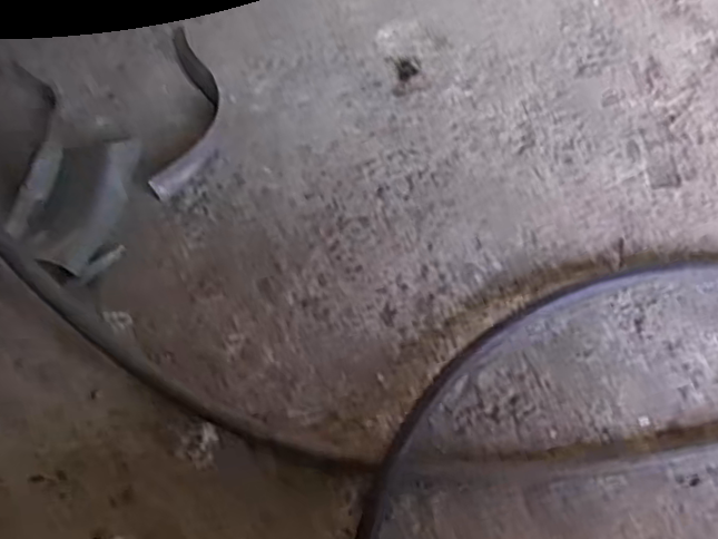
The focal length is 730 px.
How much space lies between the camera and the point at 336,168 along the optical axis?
0.699 meters

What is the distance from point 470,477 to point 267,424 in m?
0.160

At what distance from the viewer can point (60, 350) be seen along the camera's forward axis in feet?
2.011

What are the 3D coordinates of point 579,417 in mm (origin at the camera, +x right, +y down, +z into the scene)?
(173, 116, 574)

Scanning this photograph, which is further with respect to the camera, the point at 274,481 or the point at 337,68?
the point at 337,68

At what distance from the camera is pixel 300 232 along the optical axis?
2.172ft

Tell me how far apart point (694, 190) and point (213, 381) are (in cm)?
47.1

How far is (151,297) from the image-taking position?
0.620m

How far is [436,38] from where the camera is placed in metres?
0.782

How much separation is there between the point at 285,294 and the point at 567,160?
11.78 inches

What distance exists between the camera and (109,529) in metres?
0.536

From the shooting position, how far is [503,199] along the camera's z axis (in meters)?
0.678

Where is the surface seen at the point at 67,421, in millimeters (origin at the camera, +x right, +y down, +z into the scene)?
(-227, 118, 570)

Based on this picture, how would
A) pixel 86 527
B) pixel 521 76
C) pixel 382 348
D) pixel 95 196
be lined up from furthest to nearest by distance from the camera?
pixel 521 76
pixel 95 196
pixel 382 348
pixel 86 527

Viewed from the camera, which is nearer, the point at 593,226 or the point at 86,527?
the point at 86,527

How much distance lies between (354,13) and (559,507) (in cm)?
54.3

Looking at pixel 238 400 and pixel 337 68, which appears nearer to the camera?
pixel 238 400

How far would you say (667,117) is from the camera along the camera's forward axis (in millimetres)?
729

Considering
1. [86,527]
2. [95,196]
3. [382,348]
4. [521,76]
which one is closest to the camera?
[86,527]

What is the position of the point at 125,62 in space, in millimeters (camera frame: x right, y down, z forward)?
(-246, -217, 768)

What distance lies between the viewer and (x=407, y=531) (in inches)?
20.89

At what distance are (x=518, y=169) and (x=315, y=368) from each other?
27.4cm

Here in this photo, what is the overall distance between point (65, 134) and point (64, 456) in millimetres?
322
